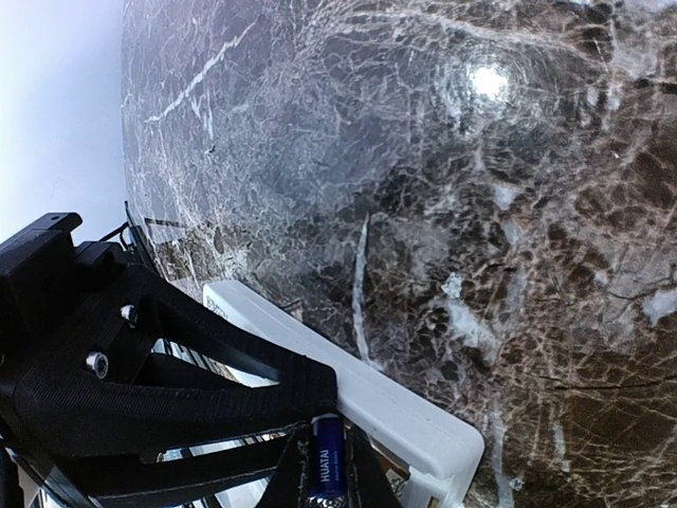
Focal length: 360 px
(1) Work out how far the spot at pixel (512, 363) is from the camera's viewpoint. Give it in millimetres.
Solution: About 70 mm.
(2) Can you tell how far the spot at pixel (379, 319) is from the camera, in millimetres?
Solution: 103 mm from the camera.
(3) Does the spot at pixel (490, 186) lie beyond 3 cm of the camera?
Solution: yep
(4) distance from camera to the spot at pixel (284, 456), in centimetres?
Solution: The spot at pixel (284, 456) sits about 7.4 cm away.
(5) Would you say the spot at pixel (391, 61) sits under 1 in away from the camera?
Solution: nope
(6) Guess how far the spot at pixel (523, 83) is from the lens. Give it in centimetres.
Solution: That's 5.5 cm.
